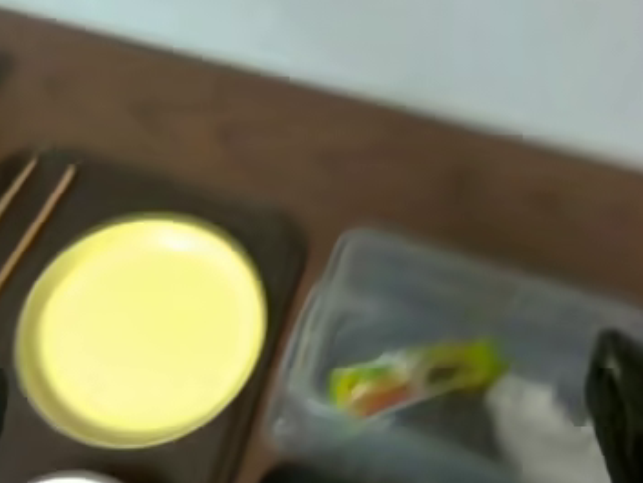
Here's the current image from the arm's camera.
In the left-right direction, how far is the yellow plate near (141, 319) from the fingers? 11.7 centimeters left.
What distance separates the yellow plate from the camera? 47.3 centimeters.
